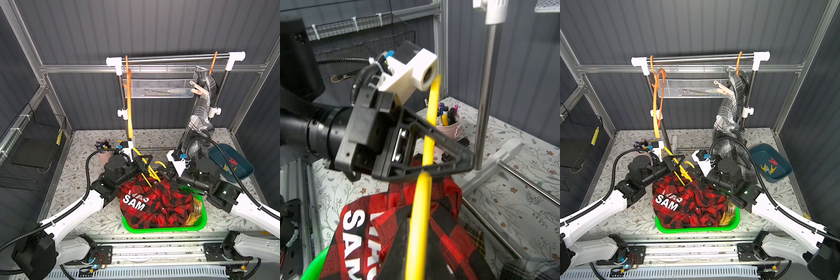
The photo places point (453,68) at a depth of 0.76 m.
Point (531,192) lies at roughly 0.41 m from the camera.
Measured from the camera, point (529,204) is 0.39 m away.
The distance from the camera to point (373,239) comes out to 0.23 m.
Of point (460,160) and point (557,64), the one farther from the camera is point (557,64).
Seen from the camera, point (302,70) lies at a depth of 0.13 m.
